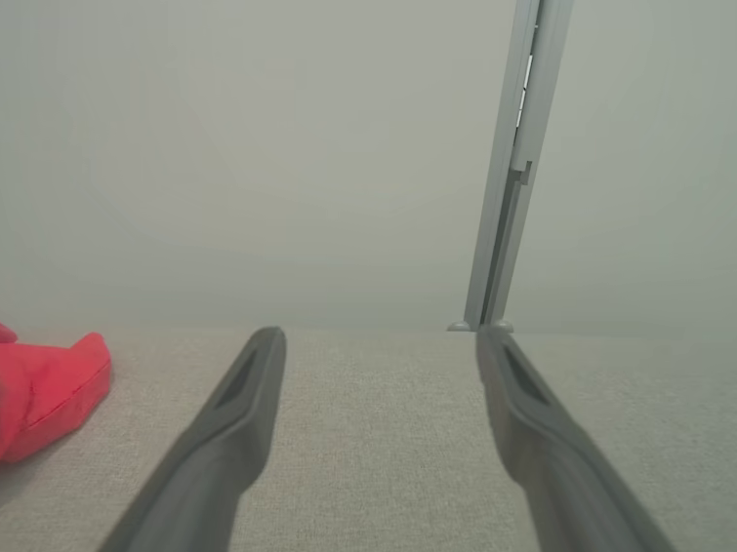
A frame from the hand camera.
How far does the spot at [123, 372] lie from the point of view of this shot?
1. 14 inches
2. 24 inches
1.

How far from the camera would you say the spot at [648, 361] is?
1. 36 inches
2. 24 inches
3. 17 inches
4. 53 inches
3.

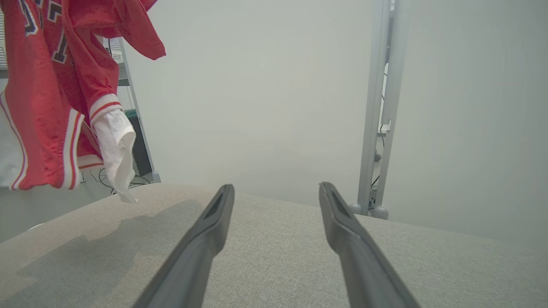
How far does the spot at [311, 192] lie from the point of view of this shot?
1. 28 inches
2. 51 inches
1.

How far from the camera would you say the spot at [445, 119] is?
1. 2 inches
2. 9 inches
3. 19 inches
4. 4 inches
3.

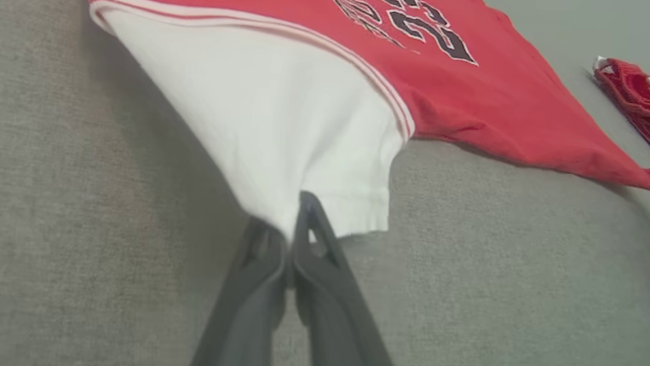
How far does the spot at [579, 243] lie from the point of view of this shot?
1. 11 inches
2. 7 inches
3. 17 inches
1.

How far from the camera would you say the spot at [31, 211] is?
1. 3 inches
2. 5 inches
2.

